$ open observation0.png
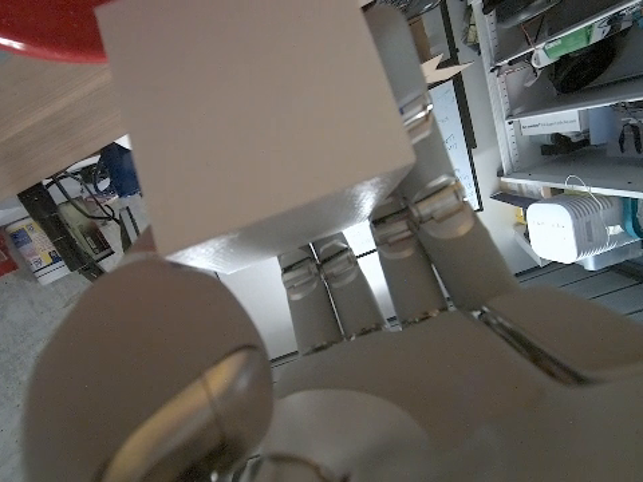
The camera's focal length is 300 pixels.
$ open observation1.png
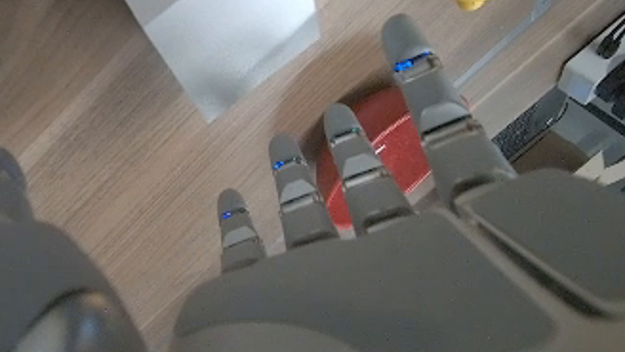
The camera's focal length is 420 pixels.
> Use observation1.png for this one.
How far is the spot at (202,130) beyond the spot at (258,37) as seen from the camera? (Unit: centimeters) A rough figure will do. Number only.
13
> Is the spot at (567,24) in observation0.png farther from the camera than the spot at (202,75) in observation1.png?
Yes
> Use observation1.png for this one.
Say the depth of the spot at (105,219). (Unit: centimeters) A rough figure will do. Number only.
30
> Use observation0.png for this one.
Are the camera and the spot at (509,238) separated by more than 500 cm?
No
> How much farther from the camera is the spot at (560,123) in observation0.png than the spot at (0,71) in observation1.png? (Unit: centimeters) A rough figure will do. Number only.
153
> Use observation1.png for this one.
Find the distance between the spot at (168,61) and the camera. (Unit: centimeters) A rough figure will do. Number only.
15
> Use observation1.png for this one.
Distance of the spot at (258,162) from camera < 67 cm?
Yes
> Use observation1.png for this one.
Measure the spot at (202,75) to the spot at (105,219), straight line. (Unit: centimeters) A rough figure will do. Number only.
19
